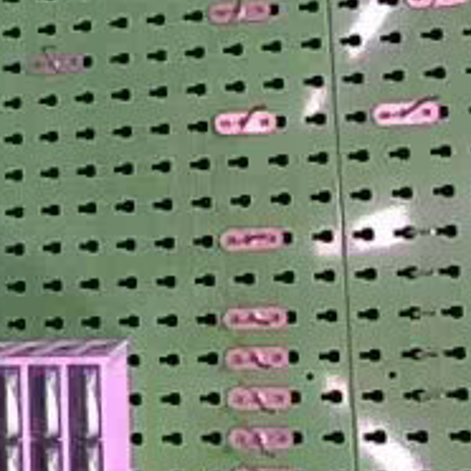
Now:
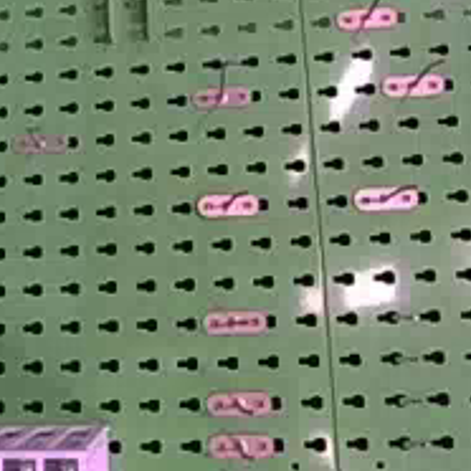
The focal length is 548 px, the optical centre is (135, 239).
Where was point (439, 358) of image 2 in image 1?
[454, 271]
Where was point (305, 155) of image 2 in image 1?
[324, 70]
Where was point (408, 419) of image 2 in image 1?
[421, 329]
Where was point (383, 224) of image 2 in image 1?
[403, 138]
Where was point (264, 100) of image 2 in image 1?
[282, 13]
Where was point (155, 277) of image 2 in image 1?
[172, 196]
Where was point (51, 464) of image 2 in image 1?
[75, 369]
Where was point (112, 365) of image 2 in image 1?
[130, 283]
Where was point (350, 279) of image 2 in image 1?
[367, 195]
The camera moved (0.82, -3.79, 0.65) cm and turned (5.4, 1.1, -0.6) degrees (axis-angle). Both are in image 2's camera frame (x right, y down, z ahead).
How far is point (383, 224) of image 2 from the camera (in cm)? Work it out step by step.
Same point in image 1: (403, 138)
Lens distortion: small
With the camera's turn undone = (403, 138) rotated by (-5.4, -1.1, 0.6) degrees = (388, 194)
Shift in y = 194 − 224 = -30 px
Pixels from centre = 194 − 239 = -45 px
Depth = (focal length × move down − pixels from centre × move ahead) ÷ shift = (548 × (-3.79) − (-45) × 0.65) ÷ (-30) = (-2076.92 − (-29.25)) ÷ (-30) = -2047.67 ÷ (-30) = 68.3 cm
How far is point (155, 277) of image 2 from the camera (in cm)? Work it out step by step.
Same point in image 1: (172, 196)
Lens distortion: small
With the camera's turn undone = (172, 196) rotated by (-5.4, -1.1, 0.6) degrees = (162, 248)
Shift in y = 248 − 277 = -29 px
Pixels from centre = 248 − 239 = 9 px
Depth = (focal length × move down − pixels from centre × move ahead) ÷ shift = (548 × (-3.79) − 9 × 0.65) ÷ (-29) = (-2076.92 − 5.85) ÷ (-29) = -2082.77 ÷ (-29) = 71.8 cm
